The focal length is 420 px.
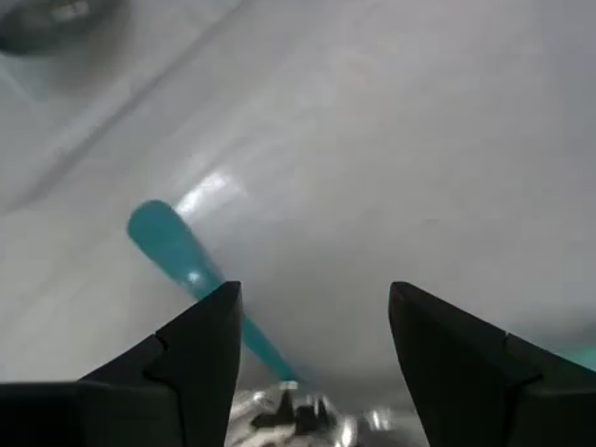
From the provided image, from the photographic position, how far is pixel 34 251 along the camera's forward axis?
0.472ft

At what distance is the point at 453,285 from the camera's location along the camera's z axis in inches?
6.11

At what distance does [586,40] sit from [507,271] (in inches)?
3.72

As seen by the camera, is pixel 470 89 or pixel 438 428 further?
pixel 470 89

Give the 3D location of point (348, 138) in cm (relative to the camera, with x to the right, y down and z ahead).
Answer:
(1.8, -3.1, 15.5)

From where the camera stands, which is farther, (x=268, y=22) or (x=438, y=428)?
(x=268, y=22)

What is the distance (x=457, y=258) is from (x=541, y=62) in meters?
0.082

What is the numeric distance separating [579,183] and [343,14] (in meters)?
0.110

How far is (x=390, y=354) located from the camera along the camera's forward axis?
0.497ft

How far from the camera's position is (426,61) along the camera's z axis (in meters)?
0.160

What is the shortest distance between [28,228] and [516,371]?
0.505 ft

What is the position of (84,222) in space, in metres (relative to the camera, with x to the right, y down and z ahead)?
(-0.077, 0.000, 0.146)

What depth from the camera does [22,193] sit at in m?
0.145

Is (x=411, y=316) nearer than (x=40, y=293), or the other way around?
(x=411, y=316)

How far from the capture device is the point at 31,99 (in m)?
0.146

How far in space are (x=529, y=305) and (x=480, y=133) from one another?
0.218 ft

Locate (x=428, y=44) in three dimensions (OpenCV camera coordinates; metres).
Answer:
(0.049, -0.068, 0.160)

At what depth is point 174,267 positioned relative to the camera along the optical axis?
0.147m

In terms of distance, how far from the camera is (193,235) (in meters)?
0.148

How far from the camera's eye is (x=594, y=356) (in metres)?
0.156

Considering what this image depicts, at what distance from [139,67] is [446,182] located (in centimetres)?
12.1
